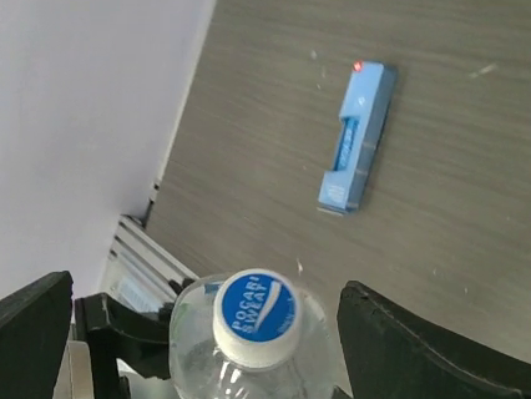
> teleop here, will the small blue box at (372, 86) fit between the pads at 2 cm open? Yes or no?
No.
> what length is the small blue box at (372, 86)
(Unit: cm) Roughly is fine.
17 cm.
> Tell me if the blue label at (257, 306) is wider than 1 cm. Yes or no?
Yes.
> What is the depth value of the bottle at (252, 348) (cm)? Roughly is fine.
17 cm.
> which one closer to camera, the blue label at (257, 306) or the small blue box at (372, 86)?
The blue label.
